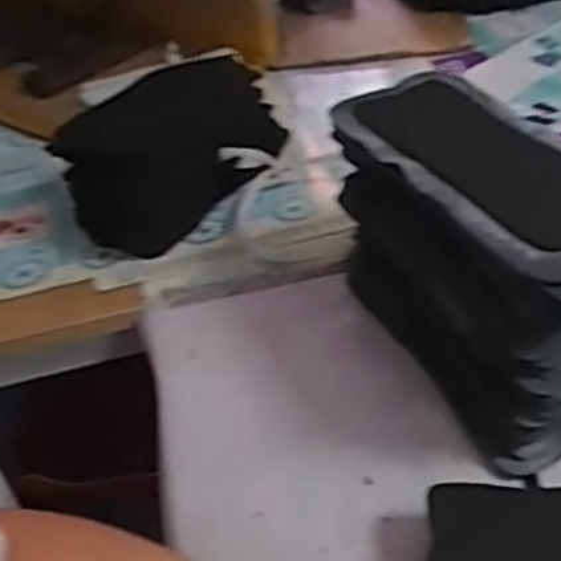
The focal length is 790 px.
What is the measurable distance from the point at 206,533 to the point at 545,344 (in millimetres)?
210

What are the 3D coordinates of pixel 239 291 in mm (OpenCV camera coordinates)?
(-31, 9, 609)

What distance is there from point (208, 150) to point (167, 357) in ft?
0.669

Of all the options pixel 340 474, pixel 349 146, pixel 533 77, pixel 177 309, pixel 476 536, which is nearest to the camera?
pixel 476 536

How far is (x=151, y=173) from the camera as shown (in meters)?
0.662

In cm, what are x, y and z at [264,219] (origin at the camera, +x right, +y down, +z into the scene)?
(-1.3, -5.2, 68.4)

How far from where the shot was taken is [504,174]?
1.582 ft

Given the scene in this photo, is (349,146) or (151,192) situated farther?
(151,192)

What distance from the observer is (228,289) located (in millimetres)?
611

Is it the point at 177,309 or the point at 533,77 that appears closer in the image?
the point at 177,309

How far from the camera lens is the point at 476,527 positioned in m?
0.375

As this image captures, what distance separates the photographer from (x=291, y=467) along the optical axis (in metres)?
0.465

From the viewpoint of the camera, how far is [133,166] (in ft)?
2.152

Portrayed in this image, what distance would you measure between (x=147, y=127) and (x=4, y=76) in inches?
17.41

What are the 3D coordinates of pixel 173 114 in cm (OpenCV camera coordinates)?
(-8.8, -13.6, 67.1)

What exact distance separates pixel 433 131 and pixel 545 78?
0.389m

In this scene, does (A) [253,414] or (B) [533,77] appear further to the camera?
(B) [533,77]

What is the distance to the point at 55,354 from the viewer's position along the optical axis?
2.129 feet

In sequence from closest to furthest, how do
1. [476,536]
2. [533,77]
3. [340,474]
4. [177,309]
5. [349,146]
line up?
[476,536], [340,474], [349,146], [177,309], [533,77]

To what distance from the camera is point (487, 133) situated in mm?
471

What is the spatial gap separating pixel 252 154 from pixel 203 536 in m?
0.347

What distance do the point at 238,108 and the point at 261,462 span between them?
337 mm

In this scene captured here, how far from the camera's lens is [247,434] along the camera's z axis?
0.483 metres
